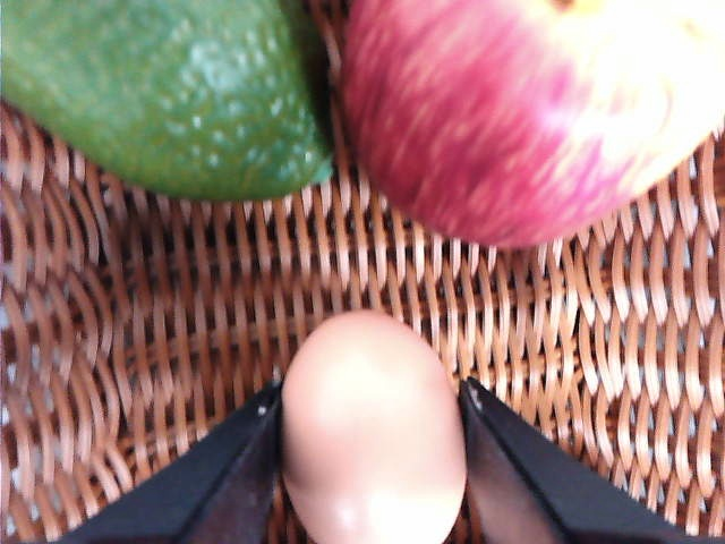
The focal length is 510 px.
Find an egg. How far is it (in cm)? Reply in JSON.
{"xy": [374, 448], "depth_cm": 10.4}
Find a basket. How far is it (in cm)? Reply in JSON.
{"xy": [152, 311], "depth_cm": 13.5}
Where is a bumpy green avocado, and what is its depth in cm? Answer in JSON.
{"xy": [195, 99], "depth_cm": 8.7}
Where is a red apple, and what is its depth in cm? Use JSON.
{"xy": [510, 119], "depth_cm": 7.5}
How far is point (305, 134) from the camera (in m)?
0.103
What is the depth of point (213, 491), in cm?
7.9
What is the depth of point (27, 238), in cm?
11.4
